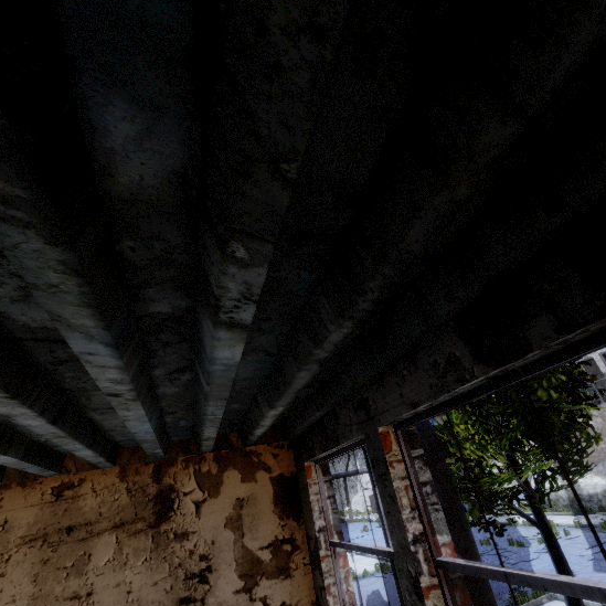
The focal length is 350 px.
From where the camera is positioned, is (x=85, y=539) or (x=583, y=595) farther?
(x=85, y=539)

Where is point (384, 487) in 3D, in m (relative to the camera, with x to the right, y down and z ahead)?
(0.56, 1.27, 2.45)

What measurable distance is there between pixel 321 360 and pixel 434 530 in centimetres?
133

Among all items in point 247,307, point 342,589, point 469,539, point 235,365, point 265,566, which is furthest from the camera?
point 469,539

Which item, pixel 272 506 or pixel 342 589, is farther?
pixel 272 506

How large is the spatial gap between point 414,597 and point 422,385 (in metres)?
1.32

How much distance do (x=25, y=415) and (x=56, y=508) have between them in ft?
8.39

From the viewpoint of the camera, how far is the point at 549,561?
1408 centimetres

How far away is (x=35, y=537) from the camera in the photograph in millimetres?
3516

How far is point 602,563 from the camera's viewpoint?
12706 mm

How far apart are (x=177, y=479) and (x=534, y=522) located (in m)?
6.35

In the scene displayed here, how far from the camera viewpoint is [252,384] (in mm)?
2743

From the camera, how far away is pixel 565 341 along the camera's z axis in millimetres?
1322

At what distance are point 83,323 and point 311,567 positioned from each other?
4.10 metres

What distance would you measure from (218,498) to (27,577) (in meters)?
1.85

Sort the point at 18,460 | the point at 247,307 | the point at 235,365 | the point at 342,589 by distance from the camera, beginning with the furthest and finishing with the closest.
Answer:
the point at 342,589
the point at 18,460
the point at 235,365
the point at 247,307

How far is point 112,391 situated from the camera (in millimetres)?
1832

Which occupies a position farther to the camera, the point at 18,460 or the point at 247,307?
the point at 18,460

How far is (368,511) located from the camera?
155 feet

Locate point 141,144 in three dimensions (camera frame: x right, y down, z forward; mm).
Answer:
(-393, -386, 851)

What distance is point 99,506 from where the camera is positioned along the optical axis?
12.4 ft

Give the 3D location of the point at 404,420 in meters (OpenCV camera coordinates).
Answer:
(0.68, 0.79, 2.40)

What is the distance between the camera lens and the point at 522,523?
21.6 meters
